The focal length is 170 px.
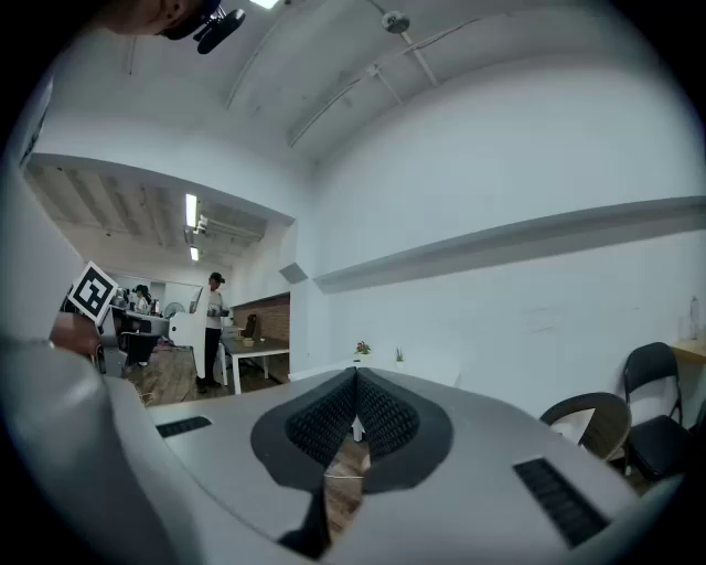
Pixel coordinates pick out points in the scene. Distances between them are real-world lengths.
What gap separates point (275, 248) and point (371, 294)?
2203 millimetres

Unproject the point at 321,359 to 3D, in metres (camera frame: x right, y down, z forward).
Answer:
(-0.342, 0.768, 1.623)

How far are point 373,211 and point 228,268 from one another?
6.299 metres

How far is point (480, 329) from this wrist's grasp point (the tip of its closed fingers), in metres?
1.054

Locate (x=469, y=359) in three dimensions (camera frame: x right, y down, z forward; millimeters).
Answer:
(685, 444, 833)

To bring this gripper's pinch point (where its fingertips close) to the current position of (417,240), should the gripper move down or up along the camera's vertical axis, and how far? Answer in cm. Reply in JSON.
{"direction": "up", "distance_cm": 33.9}

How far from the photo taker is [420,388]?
0.075m

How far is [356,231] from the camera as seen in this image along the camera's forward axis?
136.8cm

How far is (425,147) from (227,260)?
252.13 inches

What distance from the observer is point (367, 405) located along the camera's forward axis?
0.086 metres

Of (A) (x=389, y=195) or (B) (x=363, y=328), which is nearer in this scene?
(A) (x=389, y=195)

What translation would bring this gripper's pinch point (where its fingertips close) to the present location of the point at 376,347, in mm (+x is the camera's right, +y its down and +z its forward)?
(183, 442, 1170)

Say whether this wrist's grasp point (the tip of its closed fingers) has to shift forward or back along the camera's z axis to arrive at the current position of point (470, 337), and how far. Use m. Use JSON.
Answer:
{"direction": "forward", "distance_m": 0.749}

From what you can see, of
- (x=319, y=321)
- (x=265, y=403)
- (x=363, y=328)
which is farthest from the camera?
(x=319, y=321)

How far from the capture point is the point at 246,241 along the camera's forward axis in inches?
158.61

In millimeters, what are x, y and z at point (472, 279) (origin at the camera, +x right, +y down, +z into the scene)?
(719, -32, 893)

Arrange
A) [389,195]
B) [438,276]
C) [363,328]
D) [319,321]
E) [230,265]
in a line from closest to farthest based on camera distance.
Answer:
[438,276], [389,195], [363,328], [319,321], [230,265]

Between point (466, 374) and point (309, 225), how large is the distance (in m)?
1.966

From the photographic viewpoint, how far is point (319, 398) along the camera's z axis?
0.070m

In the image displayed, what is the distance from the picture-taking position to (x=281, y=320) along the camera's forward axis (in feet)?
8.411

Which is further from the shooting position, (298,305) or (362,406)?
(298,305)

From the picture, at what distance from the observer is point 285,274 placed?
6.135 feet

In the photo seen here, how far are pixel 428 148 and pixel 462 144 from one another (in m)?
0.261

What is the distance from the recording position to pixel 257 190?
1478mm

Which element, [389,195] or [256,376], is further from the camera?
[256,376]

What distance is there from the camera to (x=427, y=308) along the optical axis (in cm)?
106.1

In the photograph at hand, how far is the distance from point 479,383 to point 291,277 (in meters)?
1.946
